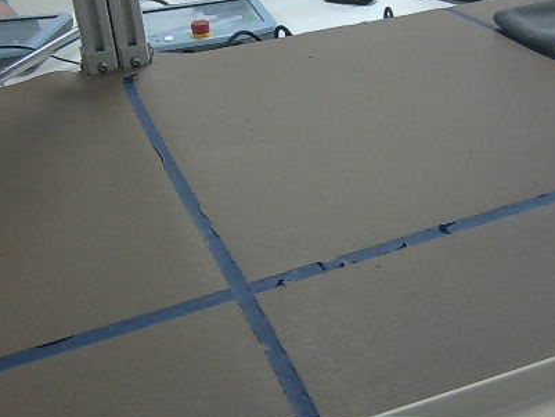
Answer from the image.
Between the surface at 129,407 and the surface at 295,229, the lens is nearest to the surface at 129,407.
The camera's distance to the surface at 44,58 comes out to 95.2 centimeters.
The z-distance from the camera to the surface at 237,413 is 28.1 centimeters.
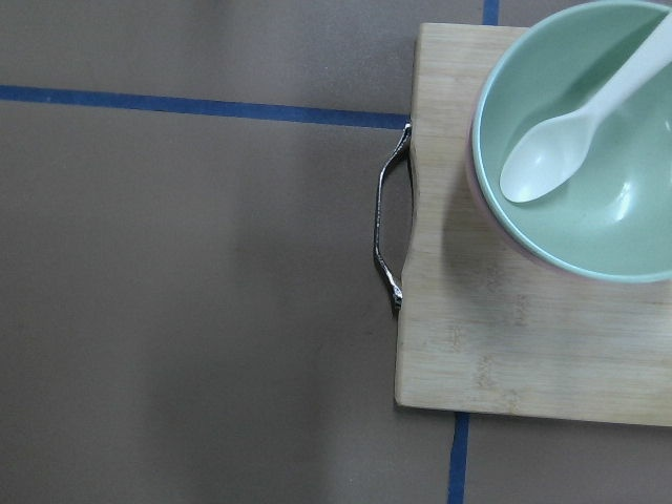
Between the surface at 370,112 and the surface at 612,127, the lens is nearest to the surface at 612,127.
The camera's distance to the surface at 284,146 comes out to 31.6 centimeters.
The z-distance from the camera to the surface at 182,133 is 31.8 centimeters.
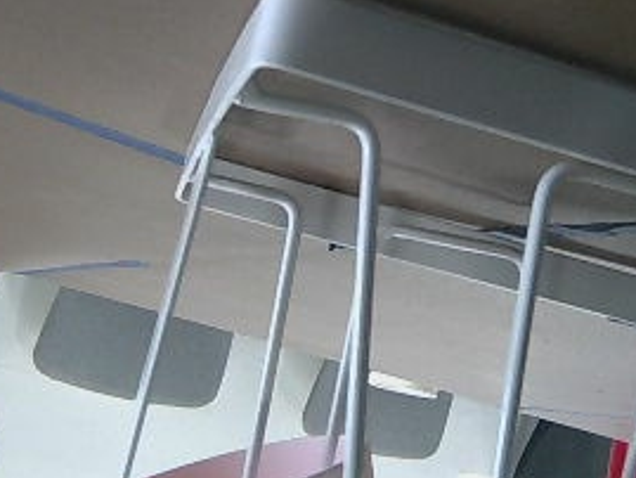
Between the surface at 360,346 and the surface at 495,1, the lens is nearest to the surface at 495,1.
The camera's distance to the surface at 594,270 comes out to 31.3 centimeters.
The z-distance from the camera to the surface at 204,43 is 21.0 centimeters.
